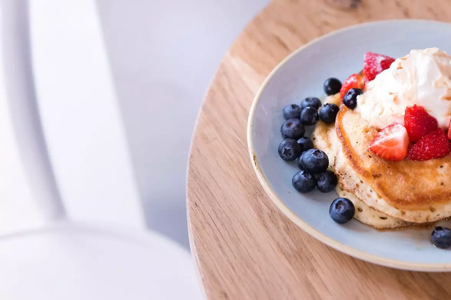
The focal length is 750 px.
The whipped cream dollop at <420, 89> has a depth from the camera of 55.5 cm.
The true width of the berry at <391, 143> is 2.5 cm.
